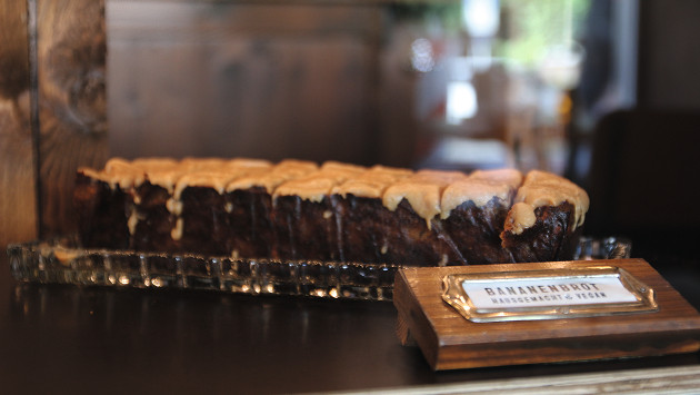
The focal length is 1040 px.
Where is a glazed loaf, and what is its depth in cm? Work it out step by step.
Location: (328, 211)
Endpoints: (75, 198), (581, 220)
Size in the image = sqrt((581 - 75)**2 + (220 - 198)**2) = 506 px
Actual size ~ 26.9 cm
Distance = focal length * actual size / size in the image = 1040 * 26.9 / 506 = 55.3 cm
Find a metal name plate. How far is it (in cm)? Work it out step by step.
Location: (547, 295)
Endpoints: (442, 295), (653, 293)
Size in the image = sqrt((653 - 442)**2 + (295 - 293)**2) = 211 px
Actual size ~ 9.0 cm
Distance = focal length * actual size / size in the image = 1040 * 9.0 / 211 = 44.4 cm
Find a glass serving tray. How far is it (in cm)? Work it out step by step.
Location: (226, 268)
Endpoints: (12, 268), (626, 255)
Size in the image = sqrt((626 - 12)**2 + (268 - 255)**2) = 614 px
Actual size ~ 31.6 cm
Distance = focal length * actual size / size in the image = 1040 * 31.6 / 614 = 53.5 cm
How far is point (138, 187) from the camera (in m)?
0.57
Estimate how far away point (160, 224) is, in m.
0.57
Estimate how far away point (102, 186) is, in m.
0.58
